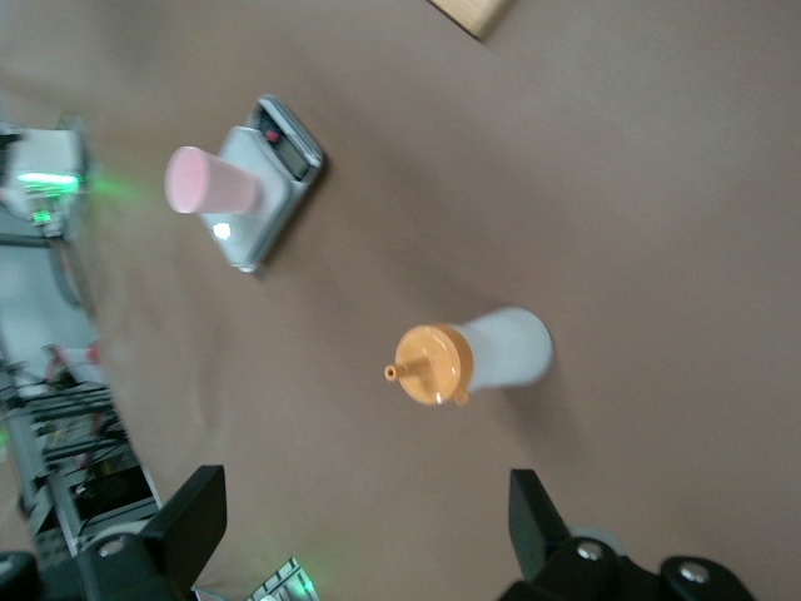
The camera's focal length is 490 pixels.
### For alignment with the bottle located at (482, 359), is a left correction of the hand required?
No.

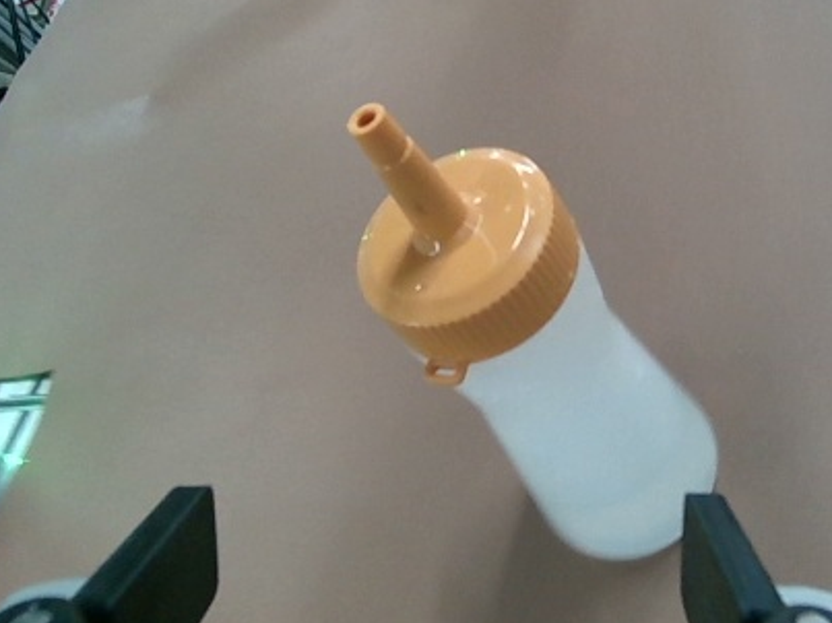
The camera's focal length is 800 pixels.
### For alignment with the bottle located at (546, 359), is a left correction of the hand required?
No.

